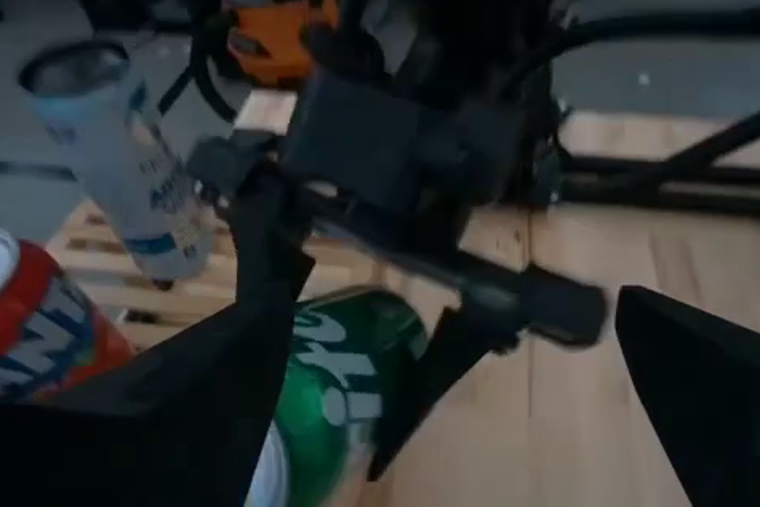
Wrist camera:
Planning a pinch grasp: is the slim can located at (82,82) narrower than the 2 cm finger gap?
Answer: No
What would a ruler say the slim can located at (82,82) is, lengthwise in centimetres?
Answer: 15.9 cm
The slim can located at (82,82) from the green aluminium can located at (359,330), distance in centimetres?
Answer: 20.7 cm
